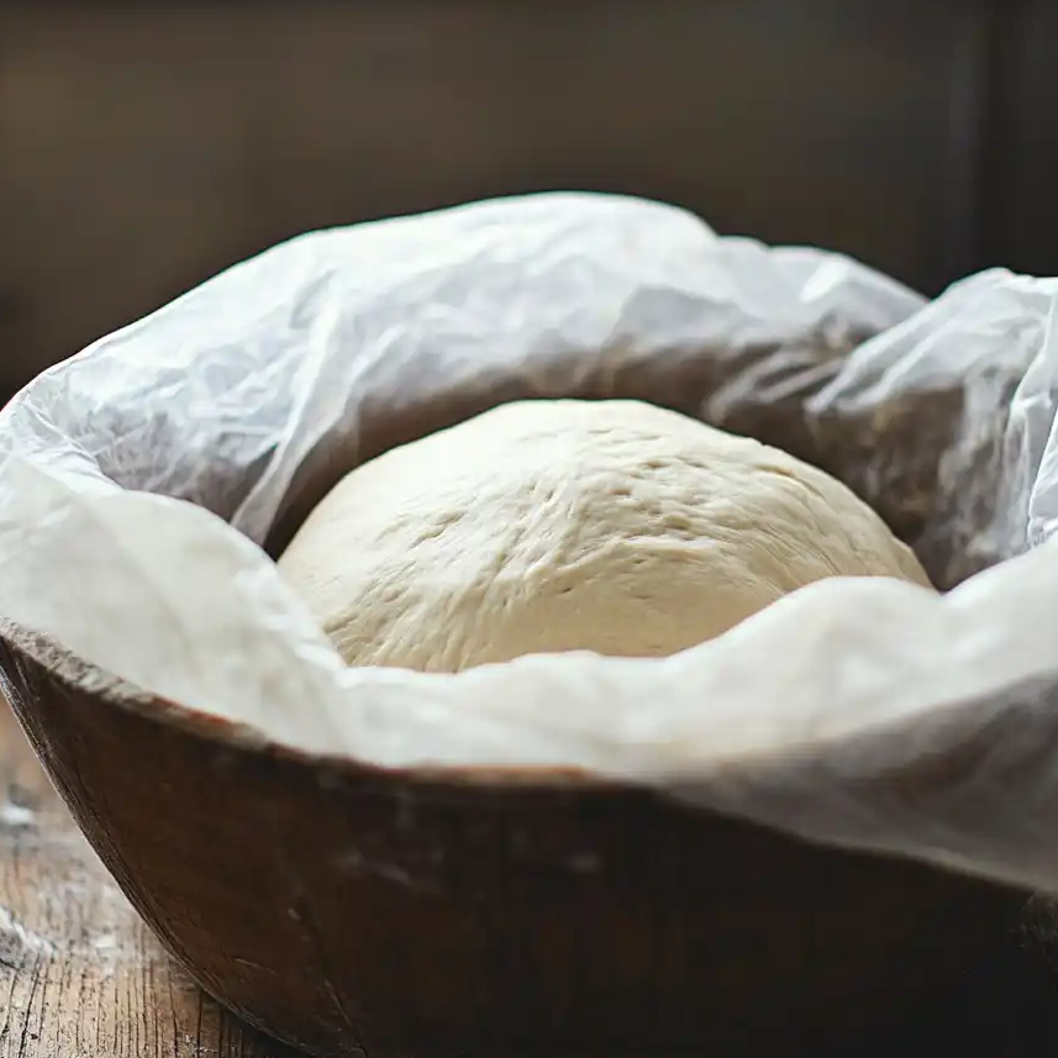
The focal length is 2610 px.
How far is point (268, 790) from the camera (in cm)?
63.6
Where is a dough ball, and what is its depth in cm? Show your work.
Location: (572, 536)
Opposite edges: (284, 562), (875, 516)
Size in pixels = √((875 - 284)² + (562 - 516)²) = 593 px
Real size ≈ 17.6 cm
Distance = focal length × real size / size in pixels = 2610 × 17.6 / 593 = 77.5 cm
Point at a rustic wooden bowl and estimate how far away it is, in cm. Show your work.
Location: (494, 853)
Opposite edges: (46, 770), (994, 937)
Size in pixels = √((994 - 46)² + (937 - 770)²) = 963 px
Real size ≈ 24.1 cm
Distance = focal length × real size / size in pixels = 2610 × 24.1 / 963 = 65.3 cm
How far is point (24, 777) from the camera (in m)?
0.918
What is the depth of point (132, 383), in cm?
83.1
